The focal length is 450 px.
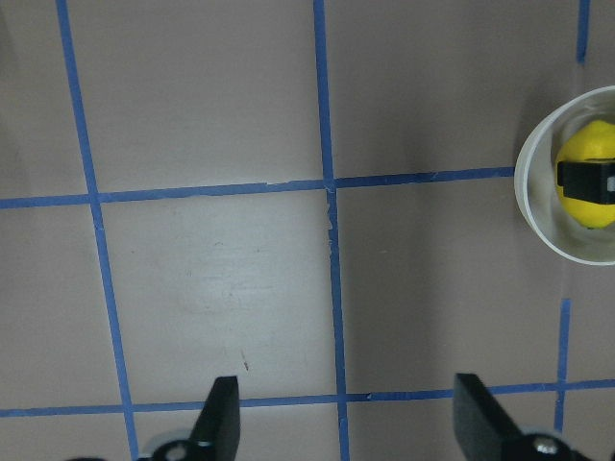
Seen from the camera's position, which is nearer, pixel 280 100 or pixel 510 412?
pixel 280 100

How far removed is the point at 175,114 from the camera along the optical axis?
1.419 ft

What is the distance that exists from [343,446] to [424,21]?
45.4 centimetres

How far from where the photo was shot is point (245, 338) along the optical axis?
0.48 meters

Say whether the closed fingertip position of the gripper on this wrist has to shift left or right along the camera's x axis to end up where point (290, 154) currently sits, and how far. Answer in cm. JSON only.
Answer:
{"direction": "left", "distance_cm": 3.2}

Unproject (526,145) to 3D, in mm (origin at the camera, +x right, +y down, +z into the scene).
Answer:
(191, -77, 393)

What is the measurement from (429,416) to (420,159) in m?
0.28

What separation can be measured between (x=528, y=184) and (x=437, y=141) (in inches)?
3.96

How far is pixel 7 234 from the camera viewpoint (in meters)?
0.46

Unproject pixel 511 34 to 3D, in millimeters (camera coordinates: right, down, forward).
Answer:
(187, -184, 413)

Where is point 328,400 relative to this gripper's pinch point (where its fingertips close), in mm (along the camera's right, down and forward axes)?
(8, 130, 335)

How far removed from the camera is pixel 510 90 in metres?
0.42

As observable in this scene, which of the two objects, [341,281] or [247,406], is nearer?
[341,281]

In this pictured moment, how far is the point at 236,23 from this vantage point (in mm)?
414

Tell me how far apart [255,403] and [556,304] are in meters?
0.34

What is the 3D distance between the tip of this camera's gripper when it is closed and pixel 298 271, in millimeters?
306

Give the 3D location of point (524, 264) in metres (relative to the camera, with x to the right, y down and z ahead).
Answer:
(0.221, 0.033, 0.460)

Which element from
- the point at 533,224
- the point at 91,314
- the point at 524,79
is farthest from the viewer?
the point at 91,314

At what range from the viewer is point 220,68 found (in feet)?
1.39

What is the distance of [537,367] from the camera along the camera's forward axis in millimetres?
484

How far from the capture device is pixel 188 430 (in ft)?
1.66

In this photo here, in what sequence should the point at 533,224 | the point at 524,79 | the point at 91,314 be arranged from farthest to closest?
1. the point at 91,314
2. the point at 524,79
3. the point at 533,224

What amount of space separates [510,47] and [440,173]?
0.430ft

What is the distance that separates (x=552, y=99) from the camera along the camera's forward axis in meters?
0.42

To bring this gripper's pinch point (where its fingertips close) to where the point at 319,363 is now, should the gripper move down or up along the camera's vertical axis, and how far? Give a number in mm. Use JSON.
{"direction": "down", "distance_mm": 86}

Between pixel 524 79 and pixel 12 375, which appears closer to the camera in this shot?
pixel 524 79

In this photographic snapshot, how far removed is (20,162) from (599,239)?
0.57 meters
